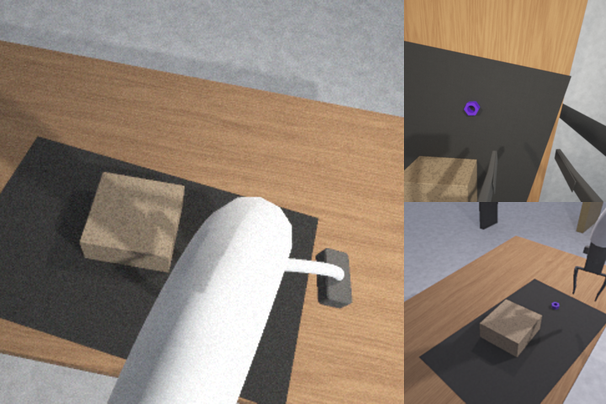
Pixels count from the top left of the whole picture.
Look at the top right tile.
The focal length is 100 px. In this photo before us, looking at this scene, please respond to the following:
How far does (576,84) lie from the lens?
3.295ft

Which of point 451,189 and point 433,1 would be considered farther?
point 451,189

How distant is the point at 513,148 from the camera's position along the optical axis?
0.807ft

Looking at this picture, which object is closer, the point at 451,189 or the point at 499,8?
the point at 499,8

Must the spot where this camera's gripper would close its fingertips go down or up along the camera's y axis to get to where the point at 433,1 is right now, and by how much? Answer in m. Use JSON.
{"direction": "up", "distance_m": 0.232}

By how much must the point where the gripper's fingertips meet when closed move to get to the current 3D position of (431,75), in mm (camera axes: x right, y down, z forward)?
(-172, -114, 84)

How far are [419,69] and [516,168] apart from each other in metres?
0.314

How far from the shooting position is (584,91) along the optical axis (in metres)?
1.021

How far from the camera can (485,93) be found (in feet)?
0.699

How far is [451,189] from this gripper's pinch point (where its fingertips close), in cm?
18.4

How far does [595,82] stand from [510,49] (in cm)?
118.9

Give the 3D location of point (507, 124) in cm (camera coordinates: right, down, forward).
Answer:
(0.6, 5.4, 23.0)

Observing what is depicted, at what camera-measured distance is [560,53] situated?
7.55 inches

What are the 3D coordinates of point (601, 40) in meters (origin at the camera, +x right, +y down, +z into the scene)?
(0.853, -0.532, 0.904)

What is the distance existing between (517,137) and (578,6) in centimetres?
26.9

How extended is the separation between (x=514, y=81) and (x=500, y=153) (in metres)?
0.175

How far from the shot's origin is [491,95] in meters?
0.214

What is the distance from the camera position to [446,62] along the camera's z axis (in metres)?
0.198

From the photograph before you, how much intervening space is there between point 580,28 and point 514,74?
5.47 inches

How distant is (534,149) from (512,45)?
232mm

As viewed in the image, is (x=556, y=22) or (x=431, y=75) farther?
(x=431, y=75)

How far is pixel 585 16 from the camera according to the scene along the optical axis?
860mm

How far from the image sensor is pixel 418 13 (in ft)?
0.587

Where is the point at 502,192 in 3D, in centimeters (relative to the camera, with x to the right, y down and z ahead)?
(-0.6, 25.2, 28.3)

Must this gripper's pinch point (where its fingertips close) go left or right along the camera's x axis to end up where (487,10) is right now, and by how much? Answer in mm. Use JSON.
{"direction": "left", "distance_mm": 54}
